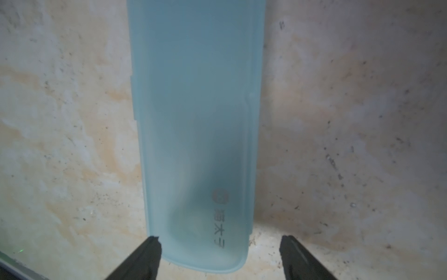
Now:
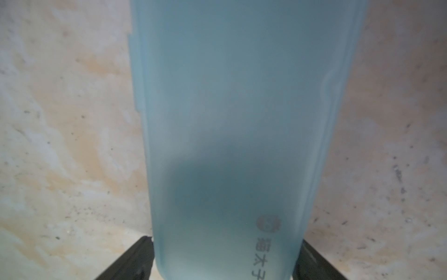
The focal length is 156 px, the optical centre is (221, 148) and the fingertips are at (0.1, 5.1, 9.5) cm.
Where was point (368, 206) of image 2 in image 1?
[314, 192]
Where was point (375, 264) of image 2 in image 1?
[334, 250]
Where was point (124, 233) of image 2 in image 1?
[129, 216]
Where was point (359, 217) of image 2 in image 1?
[308, 202]
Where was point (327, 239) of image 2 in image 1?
[285, 223]
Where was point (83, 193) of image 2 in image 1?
[103, 182]
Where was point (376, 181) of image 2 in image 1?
[315, 169]
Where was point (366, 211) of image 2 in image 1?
[313, 197]
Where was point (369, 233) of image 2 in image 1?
[321, 217]
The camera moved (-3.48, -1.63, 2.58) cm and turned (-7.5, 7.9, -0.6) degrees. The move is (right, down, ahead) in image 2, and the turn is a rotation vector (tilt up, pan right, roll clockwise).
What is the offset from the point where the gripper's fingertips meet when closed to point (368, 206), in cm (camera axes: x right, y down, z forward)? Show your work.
Match in image 1: (314, 192)
Lens distortion: small
Without the rotation = (314, 192) rotated by (7.5, -7.9, 0.6) degrees = (285, 169)
Parallax in x = 285 − 368 = -83 px
Pixels from centre = 285 − 221 = 64 px
Depth = (focal length × move right − pixels from centre × move ahead) / parallax = (156 × (-3.48) − 64 × 2.58) / (-83) = (-542.88 − 165.12) / (-83) = -708 / (-83) = 8.5 cm
Right of the camera ≈ 8.1 cm
Down from the camera ≈ 3.0 cm
From the fingertips = (right, down, depth) − fingertips = (8.1, 3.0, 8.5) − (0.1, 5.1, 9.5) = (8.0, -2.1, -1.0) cm
Would closing now pinch that exact spot? no
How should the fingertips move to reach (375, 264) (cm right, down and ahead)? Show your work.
Match in image 1: (334, 250)
Lens distortion: small
Without the rotation = (334, 250) rotated by (7.5, -7.9, 0.6) degrees = (297, 217)
Parallax in x = 297 − 375 = -78 px
Pixels from centre = 297 − 221 = 76 px
Depth = (focal length × move right − pixels from centre × move ahead) / parallax = (156 × (-3.48) − 76 × 2.58) / (-78) = (-542.88 − 196.08) / (-78) = -738.96 / (-78) = 9.5 cm
Right of the camera ≈ 9.4 cm
Down from the camera ≈ 6.6 cm
From the fingertips = (right, down, depth) − fingertips = (9.4, 6.6, 9.5) − (0.1, 5.1, 9.5) = (9.3, 1.5, 0.0) cm
Would closing now pinch that exact spot? no
